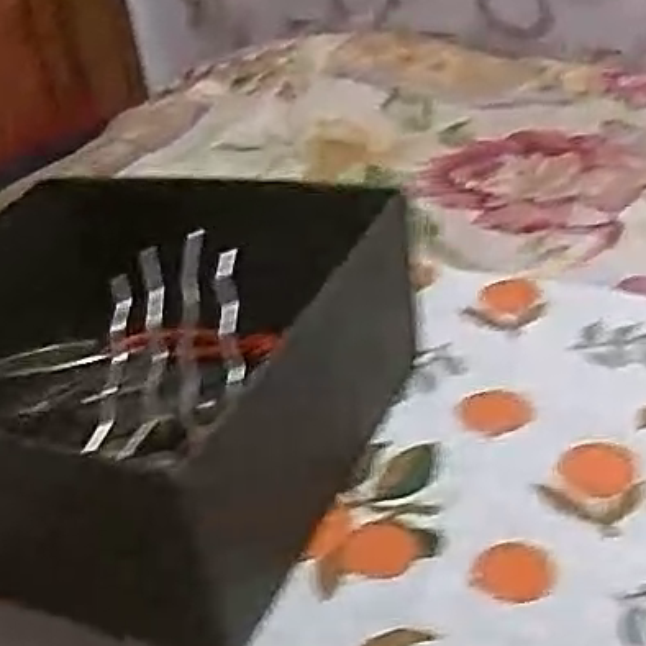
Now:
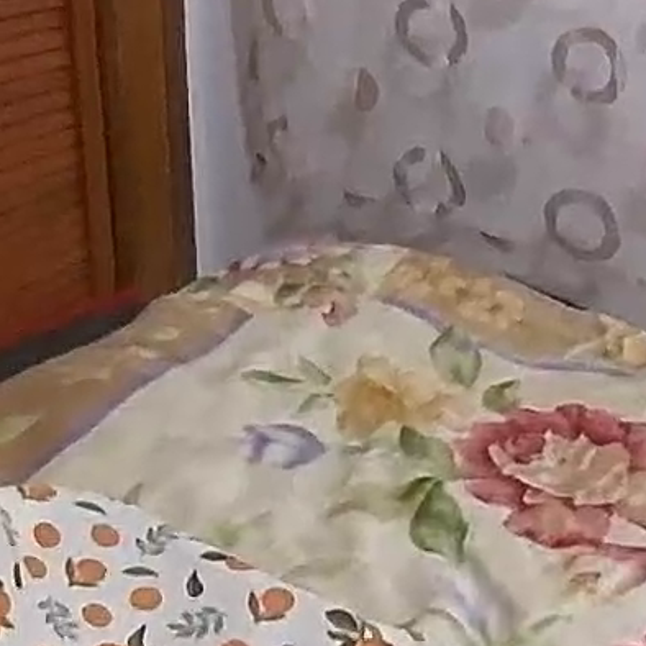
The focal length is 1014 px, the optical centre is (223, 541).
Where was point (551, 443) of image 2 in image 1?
[507, 161]
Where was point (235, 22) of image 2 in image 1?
out of view
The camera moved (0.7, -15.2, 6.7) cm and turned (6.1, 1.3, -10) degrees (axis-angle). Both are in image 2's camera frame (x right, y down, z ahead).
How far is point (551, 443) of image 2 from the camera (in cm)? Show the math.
In image 1: (507, 161)
Lens distortion: too large to triangulate
Estimated depth ~ 104.3 cm
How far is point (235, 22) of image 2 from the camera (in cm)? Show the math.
In image 1: out of view, so can't triangulate
Estimated depth ~ 202.4 cm
